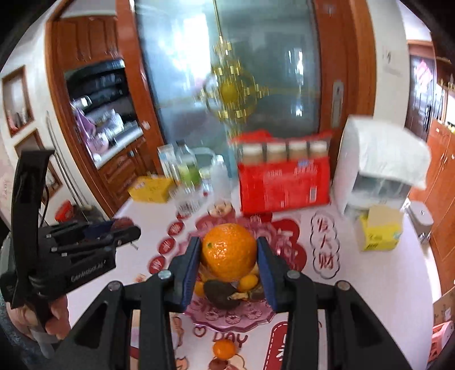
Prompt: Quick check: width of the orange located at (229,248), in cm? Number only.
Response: 3.6

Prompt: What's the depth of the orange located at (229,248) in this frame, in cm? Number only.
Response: 10.2

